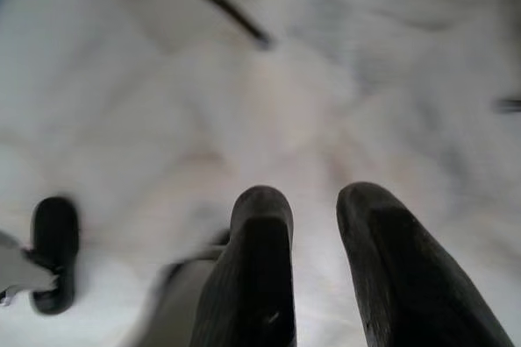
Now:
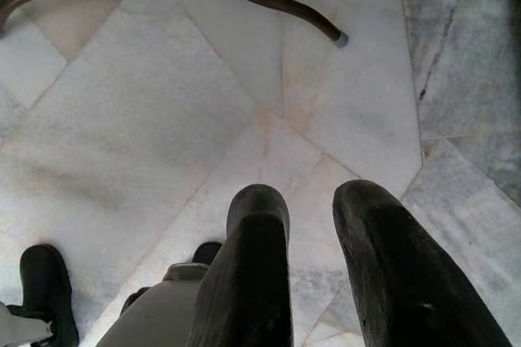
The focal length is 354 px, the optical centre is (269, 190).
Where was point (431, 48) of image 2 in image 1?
out of view
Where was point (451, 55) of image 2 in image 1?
out of view
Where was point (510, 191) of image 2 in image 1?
out of view
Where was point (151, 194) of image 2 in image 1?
hidden
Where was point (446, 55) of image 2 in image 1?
out of view
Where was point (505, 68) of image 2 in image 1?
out of view
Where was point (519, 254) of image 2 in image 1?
out of view
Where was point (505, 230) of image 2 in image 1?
out of view
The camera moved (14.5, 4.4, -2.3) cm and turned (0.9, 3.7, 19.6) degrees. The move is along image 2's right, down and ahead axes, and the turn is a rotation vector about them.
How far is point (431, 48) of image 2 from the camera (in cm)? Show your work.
In image 1: out of view, so can't triangulate
Depth ≈ 69.6 cm
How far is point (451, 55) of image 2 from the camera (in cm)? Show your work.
In image 1: out of view, so can't triangulate
Depth ≈ 69.9 cm
